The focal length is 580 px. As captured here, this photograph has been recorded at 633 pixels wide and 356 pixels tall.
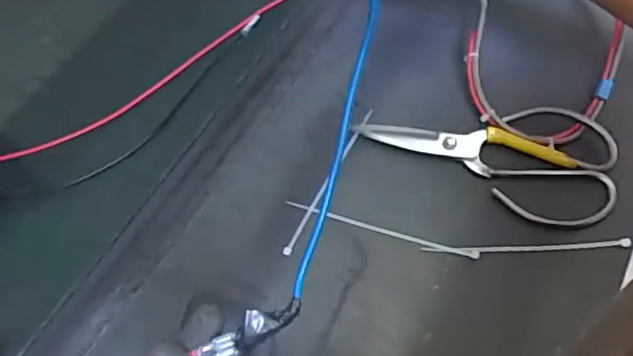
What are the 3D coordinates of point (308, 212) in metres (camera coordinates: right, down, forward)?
(-0.006, 0.027, 0.444)

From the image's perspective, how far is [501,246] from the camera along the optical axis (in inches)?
16.61

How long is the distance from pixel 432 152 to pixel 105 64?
0.33 m

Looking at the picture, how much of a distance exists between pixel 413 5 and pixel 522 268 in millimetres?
263

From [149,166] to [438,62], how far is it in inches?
10.56

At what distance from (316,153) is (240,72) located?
0.369ft

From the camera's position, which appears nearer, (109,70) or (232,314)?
(232,314)

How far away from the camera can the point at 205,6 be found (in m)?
0.58

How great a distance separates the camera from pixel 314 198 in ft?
1.48

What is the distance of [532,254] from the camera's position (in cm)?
41.8

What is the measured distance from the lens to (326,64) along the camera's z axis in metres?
0.52

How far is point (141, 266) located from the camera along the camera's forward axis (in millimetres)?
430

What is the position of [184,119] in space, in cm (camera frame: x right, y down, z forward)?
(-11.5, -5.1, 50.2)

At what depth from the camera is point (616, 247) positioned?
1.363 feet

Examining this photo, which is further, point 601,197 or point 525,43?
point 525,43

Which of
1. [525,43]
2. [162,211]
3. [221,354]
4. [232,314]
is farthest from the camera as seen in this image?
[525,43]

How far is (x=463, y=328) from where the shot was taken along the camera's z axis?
1.283 feet

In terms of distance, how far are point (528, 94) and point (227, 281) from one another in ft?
1.04

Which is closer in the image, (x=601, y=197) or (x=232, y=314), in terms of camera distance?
(x=232, y=314)

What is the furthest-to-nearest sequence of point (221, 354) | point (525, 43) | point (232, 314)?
point (525, 43) → point (232, 314) → point (221, 354)

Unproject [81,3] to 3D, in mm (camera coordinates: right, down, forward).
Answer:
(-246, -183, 601)

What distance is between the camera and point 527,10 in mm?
531

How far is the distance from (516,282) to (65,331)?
0.32m
